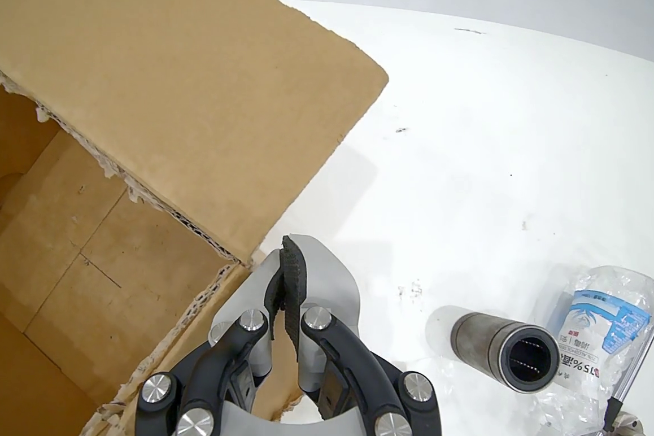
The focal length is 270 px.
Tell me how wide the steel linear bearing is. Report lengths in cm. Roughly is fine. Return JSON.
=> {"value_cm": 5}
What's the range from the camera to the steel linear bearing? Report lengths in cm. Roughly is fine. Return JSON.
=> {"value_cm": 20}
